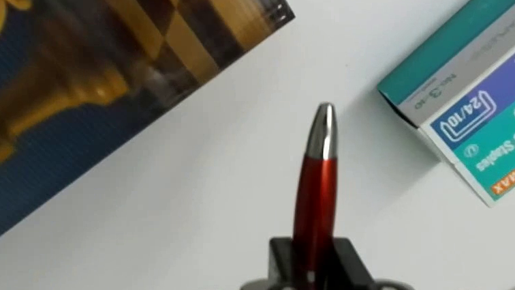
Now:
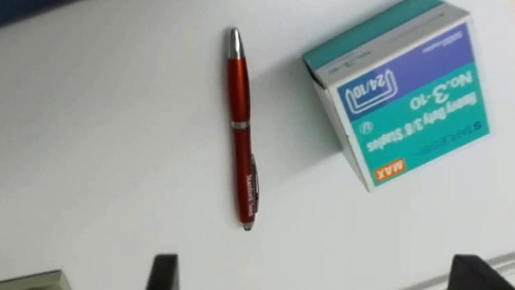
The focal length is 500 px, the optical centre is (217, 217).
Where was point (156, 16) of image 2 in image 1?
[222, 99]
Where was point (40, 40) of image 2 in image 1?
[123, 155]
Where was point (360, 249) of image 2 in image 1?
[484, 246]
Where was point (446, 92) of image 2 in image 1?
out of view
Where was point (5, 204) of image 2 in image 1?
out of view
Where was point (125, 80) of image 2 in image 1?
[208, 163]
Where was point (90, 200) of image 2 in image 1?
[204, 276]
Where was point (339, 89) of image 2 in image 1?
[432, 124]
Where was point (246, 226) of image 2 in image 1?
hidden
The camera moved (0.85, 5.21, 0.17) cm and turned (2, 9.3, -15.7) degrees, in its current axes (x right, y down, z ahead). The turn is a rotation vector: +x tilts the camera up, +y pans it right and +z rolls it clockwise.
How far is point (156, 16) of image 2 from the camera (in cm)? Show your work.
Match in image 1: (222, 99)
Lens distortion: small
Without the rotation = (222, 99) rotated by (-2, -9.3, 15.7) degrees = (171, 111)
Disparity in y = 111 − 16 = 95 px
Pixels from centre = 111 − 217 = -106 px
Depth = (focal length × move down − pixels from centre × move ahead) / disparity = (500 × 5.21 − (-106) × 0.17) / 95 = (2605 − (-18.02)) / 95 = 2623.02 / 95 = 27.6 cm
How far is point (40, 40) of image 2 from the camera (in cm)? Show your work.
Match in image 1: (123, 155)
Lens distortion: small
Without the rotation = (123, 155) rotated by (-2, -9.3, 15.7) degrees = (56, 135)
Disparity in y = 135 − 40 = 95 px
Pixels from centre = 135 − 217 = -82 px
Depth = (focal length × move down − pixels from centre × move ahead) / disparity = (500 × 5.21 − (-82) × 0.17) / 95 = (2605 − (-13.94)) / 95 = 2618.94 / 95 = 27.6 cm
